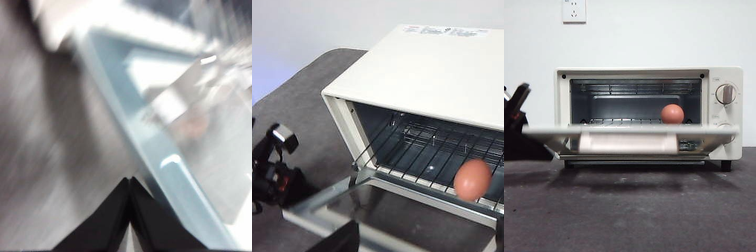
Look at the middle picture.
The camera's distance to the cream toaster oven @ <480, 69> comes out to 42.4cm.
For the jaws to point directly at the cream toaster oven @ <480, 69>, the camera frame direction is up.
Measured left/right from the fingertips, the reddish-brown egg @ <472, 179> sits 5.8cm right.
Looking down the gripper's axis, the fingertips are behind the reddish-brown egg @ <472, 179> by 28.0cm.
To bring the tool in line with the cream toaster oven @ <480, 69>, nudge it right.
